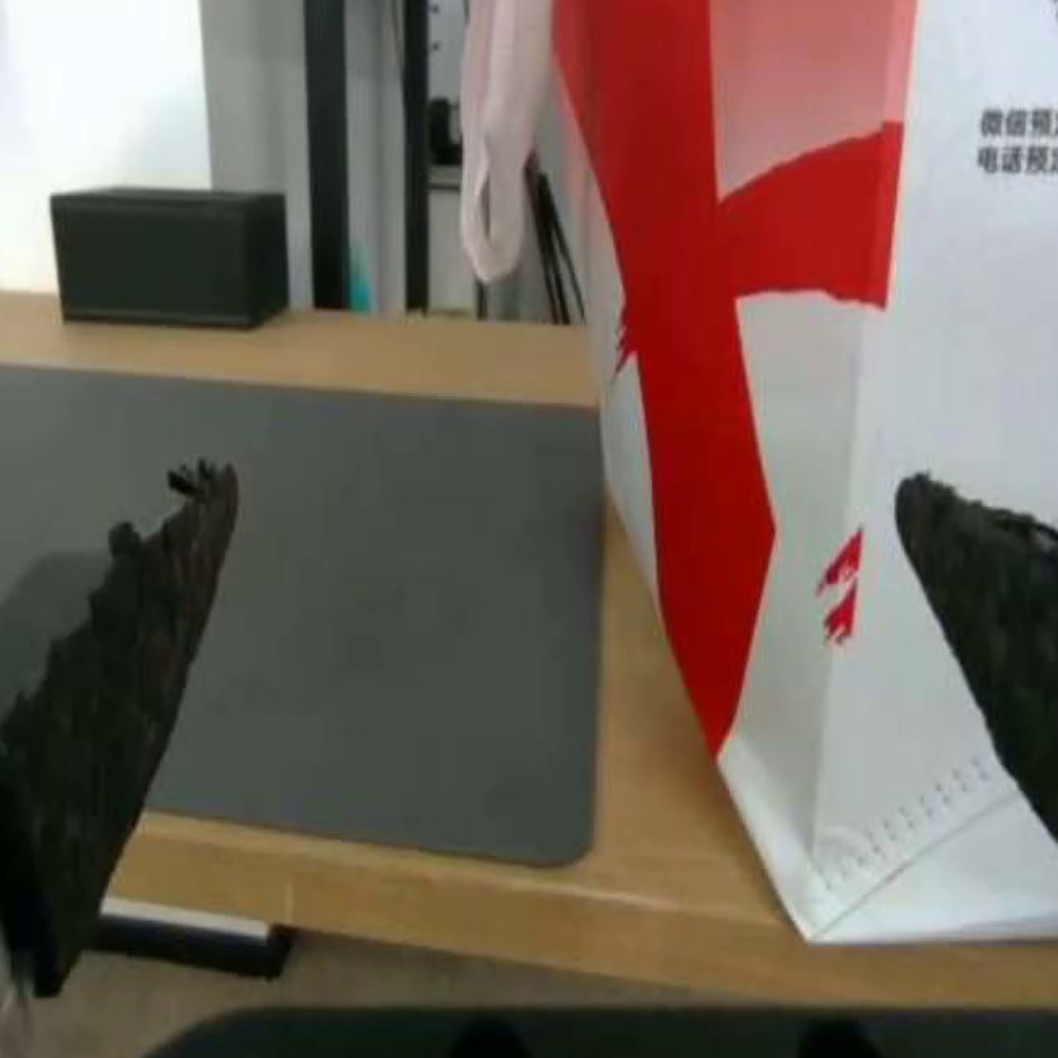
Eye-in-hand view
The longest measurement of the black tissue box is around 22.8 cm.
